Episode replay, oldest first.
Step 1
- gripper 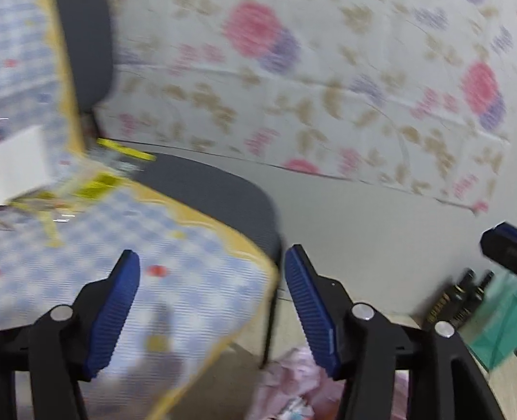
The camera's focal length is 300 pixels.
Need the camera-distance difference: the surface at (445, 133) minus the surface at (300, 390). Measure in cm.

8.4 centimetres.

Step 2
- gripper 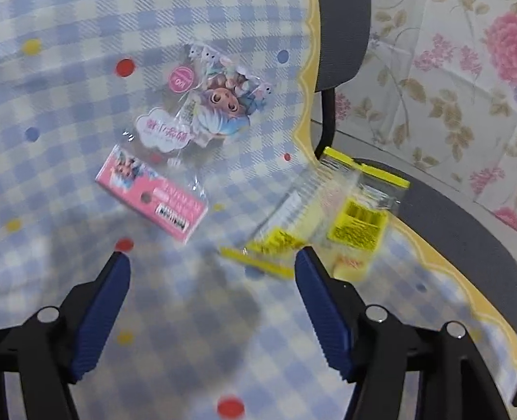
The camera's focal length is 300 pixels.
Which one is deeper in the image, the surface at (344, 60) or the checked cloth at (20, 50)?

The surface at (344, 60).

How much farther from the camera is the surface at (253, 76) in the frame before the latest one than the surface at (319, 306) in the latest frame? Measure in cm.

44.0 centimetres.

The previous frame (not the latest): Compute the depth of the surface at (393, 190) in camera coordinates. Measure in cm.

62.2 centimetres.

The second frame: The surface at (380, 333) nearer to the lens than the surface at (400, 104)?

Yes.

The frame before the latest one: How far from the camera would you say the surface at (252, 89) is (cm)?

54.9 centimetres.

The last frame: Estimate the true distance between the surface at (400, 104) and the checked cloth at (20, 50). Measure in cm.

51.8 centimetres.

